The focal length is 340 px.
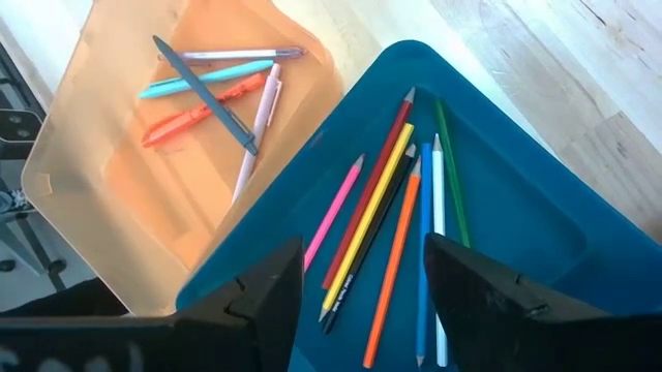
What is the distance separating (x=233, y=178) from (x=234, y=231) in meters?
0.079

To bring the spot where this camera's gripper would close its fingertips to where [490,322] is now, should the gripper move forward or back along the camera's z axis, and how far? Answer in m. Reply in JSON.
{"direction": "back", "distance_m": 0.042}

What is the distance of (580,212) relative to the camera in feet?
0.675

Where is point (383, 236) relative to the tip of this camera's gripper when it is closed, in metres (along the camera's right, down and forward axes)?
(0.030, 0.019, 0.151)

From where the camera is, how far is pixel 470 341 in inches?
3.01

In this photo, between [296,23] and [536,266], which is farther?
[296,23]

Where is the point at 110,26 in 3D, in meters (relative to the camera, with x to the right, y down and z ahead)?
(-0.193, -0.142, 0.291)

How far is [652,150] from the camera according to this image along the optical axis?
20.6 centimetres

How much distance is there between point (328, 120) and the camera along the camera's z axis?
206mm

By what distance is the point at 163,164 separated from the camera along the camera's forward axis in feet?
1.070

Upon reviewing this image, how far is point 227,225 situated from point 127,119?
0.542 feet

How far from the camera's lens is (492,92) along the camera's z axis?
0.758 ft

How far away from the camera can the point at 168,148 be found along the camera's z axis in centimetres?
32.2

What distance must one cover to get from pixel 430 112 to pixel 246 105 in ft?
0.504

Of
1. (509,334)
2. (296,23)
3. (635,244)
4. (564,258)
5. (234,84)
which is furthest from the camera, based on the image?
(234,84)

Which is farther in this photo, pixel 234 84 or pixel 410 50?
pixel 234 84

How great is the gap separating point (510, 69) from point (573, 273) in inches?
5.63

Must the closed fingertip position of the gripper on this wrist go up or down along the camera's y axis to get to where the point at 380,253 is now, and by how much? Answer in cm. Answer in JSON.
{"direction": "down", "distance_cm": 3.3}

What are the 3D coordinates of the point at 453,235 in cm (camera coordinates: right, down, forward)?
(8.9, 3.4, 24.3)

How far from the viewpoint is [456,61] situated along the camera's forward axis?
23.6 cm

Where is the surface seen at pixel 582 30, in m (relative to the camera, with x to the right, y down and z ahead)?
(0.161, -0.101, 0.211)

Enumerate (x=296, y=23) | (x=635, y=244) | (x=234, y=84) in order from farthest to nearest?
(x=234, y=84) → (x=296, y=23) → (x=635, y=244)

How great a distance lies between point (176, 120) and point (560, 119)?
30.9 cm

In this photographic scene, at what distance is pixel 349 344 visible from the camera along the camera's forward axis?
27.9cm

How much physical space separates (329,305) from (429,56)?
0.198 m

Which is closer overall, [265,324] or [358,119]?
[265,324]

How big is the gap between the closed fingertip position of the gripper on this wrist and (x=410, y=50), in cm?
12.8
